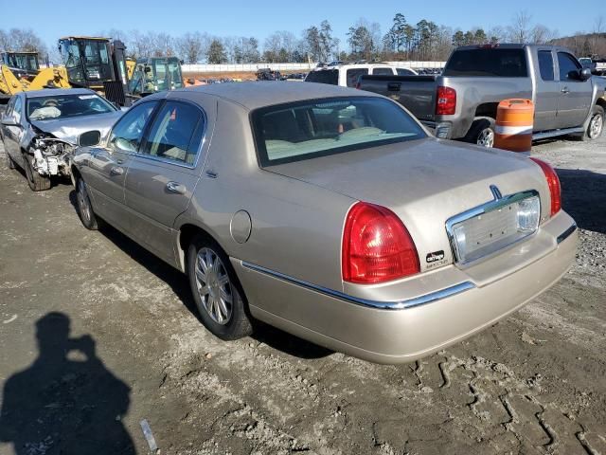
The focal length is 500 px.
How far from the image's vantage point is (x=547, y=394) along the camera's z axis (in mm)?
2734

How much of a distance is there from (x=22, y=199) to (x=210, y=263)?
613 cm

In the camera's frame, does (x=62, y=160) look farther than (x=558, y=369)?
Yes

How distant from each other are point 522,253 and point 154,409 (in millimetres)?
2238

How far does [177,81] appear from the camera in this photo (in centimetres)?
1964

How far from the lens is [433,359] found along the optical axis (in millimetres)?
3123

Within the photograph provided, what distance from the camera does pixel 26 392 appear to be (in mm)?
2971

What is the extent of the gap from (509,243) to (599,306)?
140 cm

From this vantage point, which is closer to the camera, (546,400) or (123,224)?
(546,400)

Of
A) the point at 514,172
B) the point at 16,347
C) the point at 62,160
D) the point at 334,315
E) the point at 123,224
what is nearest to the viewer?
the point at 334,315

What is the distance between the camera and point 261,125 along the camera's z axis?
3.20 meters

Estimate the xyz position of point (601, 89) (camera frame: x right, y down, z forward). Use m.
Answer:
(6.66, -3.07, 11.14)

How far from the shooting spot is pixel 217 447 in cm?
249

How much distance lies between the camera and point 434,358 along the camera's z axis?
313 cm

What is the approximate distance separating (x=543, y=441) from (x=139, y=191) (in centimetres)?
322

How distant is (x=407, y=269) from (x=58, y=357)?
2417 millimetres

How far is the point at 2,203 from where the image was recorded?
25.8 feet

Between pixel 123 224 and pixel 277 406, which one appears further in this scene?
pixel 123 224

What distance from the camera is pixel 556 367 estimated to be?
117 inches

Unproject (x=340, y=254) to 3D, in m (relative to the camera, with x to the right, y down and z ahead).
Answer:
(0.18, 0.13, 2.38)

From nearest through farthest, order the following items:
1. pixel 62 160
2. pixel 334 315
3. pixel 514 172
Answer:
1. pixel 334 315
2. pixel 514 172
3. pixel 62 160

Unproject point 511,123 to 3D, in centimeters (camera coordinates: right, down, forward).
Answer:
(264, -131, 632)

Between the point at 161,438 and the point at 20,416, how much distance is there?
2.80ft
